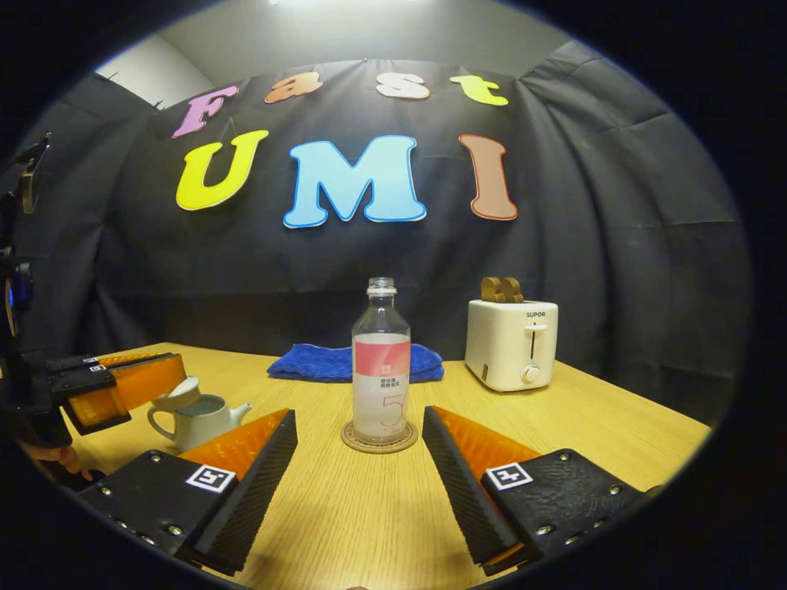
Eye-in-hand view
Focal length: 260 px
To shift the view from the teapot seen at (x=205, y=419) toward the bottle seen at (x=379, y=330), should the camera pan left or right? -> right
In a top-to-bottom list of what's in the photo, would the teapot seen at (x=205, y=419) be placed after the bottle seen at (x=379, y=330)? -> yes
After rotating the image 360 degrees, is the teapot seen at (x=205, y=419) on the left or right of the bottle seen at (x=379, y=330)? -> left
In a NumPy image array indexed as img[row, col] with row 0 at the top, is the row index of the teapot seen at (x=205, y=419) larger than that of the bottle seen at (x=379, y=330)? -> yes
